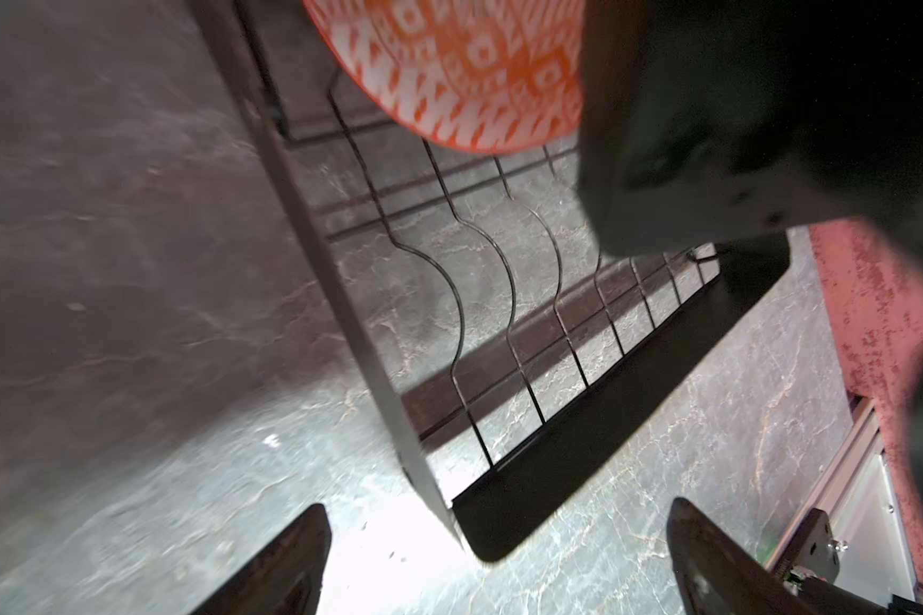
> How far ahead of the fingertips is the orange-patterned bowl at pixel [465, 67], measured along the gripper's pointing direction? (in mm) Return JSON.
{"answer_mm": 107}
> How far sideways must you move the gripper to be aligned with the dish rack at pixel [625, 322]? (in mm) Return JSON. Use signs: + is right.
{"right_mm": 96}
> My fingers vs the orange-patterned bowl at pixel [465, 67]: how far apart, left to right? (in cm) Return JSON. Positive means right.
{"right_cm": -1.1}
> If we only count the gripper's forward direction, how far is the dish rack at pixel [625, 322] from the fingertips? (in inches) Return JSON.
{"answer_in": 6.8}
